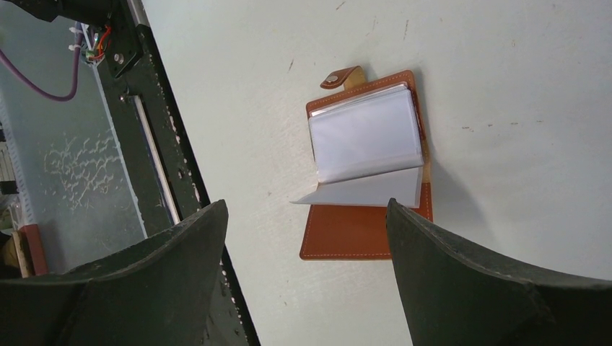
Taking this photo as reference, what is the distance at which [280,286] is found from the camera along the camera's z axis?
334 millimetres

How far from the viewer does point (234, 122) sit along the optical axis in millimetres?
353

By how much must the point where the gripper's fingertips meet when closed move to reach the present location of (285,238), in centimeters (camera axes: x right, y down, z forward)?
(-2.3, 5.2, 17.8)

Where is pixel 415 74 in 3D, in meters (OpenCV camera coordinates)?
(0.087, -0.081, 0.254)

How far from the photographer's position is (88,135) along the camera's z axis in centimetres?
50.2

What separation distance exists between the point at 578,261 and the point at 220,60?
0.373m

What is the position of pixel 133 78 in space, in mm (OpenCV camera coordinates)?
(-249, -135, 437)

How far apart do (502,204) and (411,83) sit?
0.115m

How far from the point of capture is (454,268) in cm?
8.0

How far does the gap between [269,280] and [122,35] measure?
39.0 cm

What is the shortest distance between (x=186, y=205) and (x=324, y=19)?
0.275 metres

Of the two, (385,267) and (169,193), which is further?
(169,193)

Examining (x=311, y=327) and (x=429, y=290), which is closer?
(x=429, y=290)

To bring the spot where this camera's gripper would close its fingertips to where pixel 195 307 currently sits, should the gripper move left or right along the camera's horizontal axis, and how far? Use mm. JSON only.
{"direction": "left", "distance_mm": 38}

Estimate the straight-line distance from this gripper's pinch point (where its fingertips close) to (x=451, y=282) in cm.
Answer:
7.9

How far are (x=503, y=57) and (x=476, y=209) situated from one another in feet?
0.373

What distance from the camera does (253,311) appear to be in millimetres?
354

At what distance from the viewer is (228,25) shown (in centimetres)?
34.9

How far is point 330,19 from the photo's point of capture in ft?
0.945

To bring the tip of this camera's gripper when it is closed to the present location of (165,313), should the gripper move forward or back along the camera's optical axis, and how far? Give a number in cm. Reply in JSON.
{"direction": "back", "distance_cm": 6.5}

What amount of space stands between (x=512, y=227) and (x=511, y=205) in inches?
0.63

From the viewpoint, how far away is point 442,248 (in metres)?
0.089

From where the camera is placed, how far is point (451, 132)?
0.244 meters

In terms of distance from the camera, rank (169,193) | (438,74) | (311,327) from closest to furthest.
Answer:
(438,74) → (311,327) → (169,193)

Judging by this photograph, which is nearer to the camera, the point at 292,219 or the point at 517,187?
the point at 517,187

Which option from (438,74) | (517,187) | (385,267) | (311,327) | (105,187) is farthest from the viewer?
(105,187)

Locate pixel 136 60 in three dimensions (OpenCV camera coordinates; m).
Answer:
(-0.239, -0.156, 0.429)
